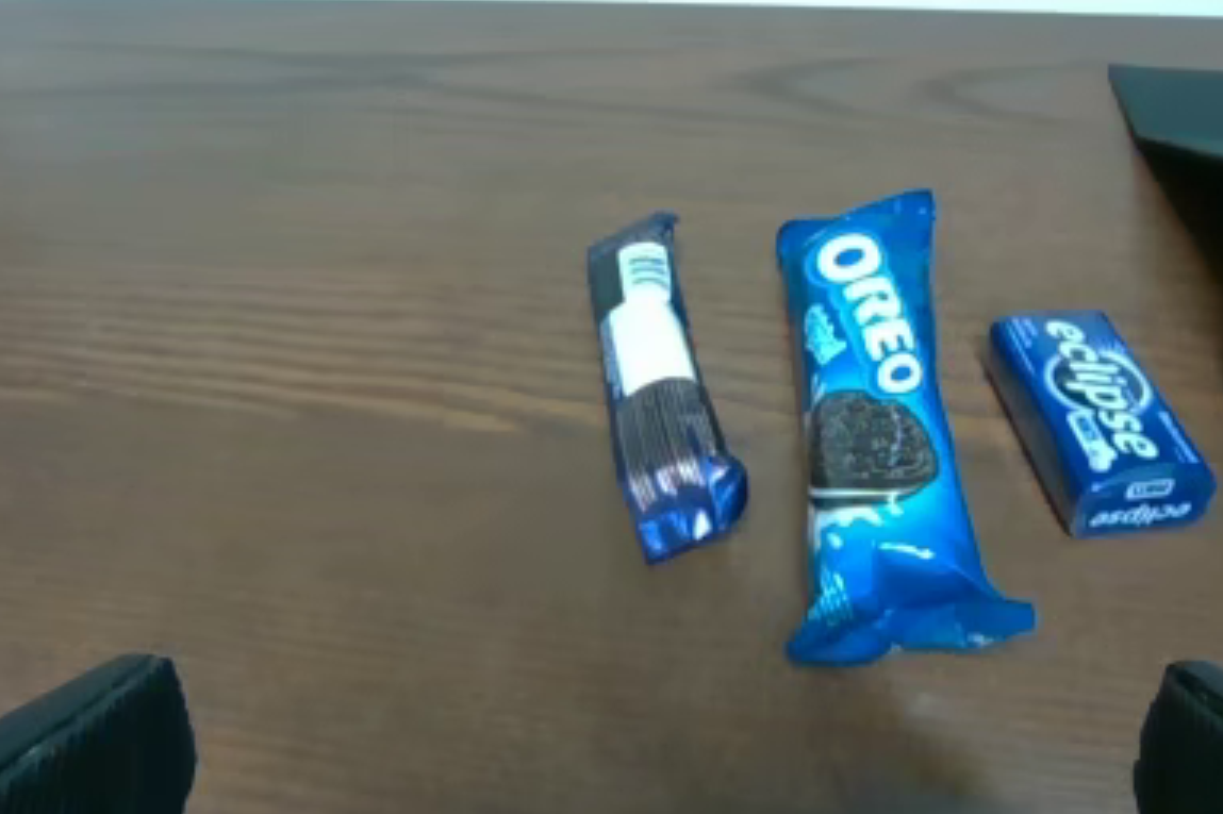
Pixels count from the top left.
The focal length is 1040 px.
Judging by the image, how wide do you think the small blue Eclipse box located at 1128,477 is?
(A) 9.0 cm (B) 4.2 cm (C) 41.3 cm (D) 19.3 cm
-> (B)
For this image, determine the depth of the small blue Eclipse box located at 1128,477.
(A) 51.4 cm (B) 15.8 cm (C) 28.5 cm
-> (C)
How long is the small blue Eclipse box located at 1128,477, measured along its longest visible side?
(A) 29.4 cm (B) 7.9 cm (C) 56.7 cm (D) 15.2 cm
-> (B)
